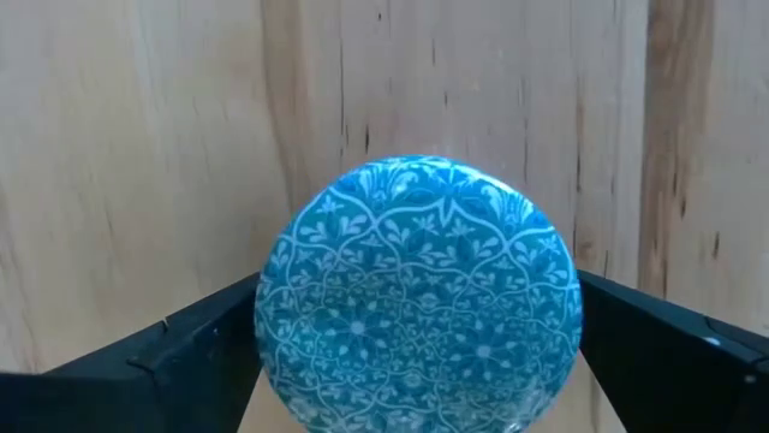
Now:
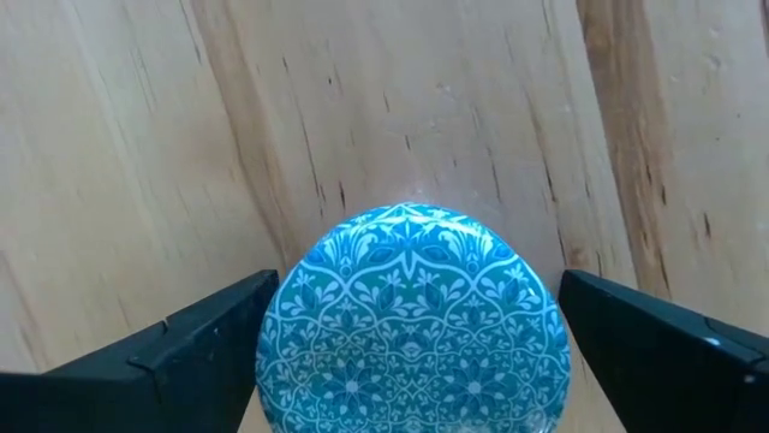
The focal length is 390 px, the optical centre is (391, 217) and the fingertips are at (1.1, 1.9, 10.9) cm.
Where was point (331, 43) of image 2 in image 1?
out of view
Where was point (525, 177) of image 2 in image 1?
[556, 160]
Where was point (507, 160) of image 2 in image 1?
[542, 139]
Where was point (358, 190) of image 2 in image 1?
[384, 137]
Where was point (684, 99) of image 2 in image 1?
[728, 115]
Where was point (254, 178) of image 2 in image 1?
[277, 101]
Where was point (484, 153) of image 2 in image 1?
[521, 127]
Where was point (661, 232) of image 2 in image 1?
[671, 243]
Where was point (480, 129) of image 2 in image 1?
[522, 102]
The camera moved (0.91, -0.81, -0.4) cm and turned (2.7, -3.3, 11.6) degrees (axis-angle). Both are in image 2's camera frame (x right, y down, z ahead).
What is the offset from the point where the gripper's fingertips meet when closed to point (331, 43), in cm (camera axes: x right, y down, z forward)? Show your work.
Same point in image 1: out of view, so can't triangulate
Depth by eye ≈ 9.8 cm
Right of the camera = (x − centre x) × depth / focal length = (331 − 391) × 9.8 / 390 = -1.5 cm
Down from the camera = (y − centre y) × depth / focal length = (43 − 217) × 9.8 / 390 = -4.4 cm
From the fingertips = (right, down, depth) − fingertips = (-1.5, -4.4, 9.8) − (1.1, 1.9, 10.9) = (-2.6, -6.3, -1.1) cm
Would closing now pinch that exact spot? no
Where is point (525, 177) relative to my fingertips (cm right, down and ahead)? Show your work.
Same point in image 1: (556, 160)
Lens distortion: small
With the camera's turn undone = (556, 160) rotated by (-2.7, 3.3, -11.6) degrees = (568, 143)
Disparity in x = 568 − 525 = 43 px
Pixels from centre = 568 − 391 = 177 px
Depth = (focal length × move right − pixels from centre × move ahead) / disparity = (390 × 0.91 − 177 × (-0.4)) / 43 = (354.9 − (-70.8)) / 43 = 425.7 / 43 = 9.9 cm
Right of the camera = (x − centre x) × depth / focal length = (525 − 391) × 9.9 / 390 = 3.4 cm
Down from the camera = (y − centre y) × depth / focal length = (177 − 217) × 9.9 / 390 = -1.0 cm
From the fingertips = (right, down, depth) − fingertips = (3.4, -1.0, 9.9) − (1.1, 1.9, 10.9) = (2.3, -2.9, -1.0) cm
Would closing now pinch that exact spot? no
